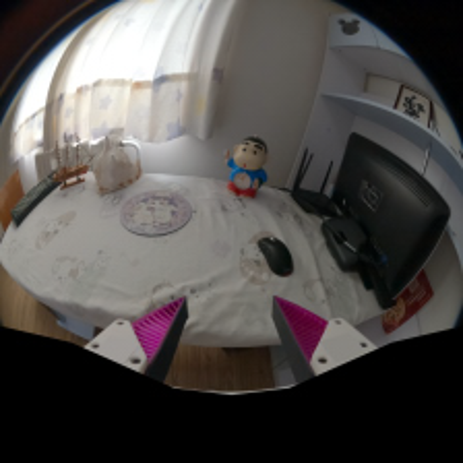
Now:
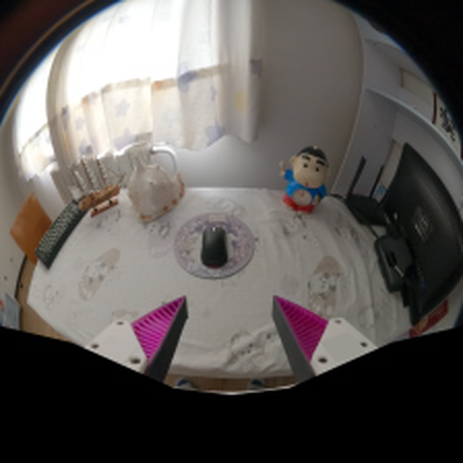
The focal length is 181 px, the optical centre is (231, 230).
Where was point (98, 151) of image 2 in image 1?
[77, 139]
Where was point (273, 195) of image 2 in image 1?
[219, 183]
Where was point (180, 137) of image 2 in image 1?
[146, 131]
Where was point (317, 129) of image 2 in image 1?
[269, 132]
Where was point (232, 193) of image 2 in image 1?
[181, 179]
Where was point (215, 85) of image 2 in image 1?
[182, 89]
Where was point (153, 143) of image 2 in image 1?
[124, 137]
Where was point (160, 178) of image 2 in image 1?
[121, 157]
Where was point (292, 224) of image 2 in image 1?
[231, 204]
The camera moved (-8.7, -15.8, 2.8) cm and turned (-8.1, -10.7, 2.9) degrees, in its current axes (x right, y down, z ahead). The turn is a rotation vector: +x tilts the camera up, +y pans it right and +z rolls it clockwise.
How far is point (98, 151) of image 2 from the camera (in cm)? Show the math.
Match in image 1: (77, 139)
Lens distortion: too large to triangulate
Depth by eye ≈ 64.8 cm
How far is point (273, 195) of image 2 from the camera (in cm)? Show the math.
Match in image 1: (219, 183)
Lens distortion: small
Without the rotation = (219, 183) rotated by (8.1, 10.7, -2.9) degrees = (250, 154)
Shift in y = 154 - 195 = -41 px
Pixels from centre = 154 - 230 = -76 px
Depth = (focal length * move down - pixels from centre * move ahead) / shift = (181 * (-15.8) - (-76) * 2.8) / (-41) = (-2859.8 - (-212.8)) / (-41) = -2647 / (-41) = 64.6 cm
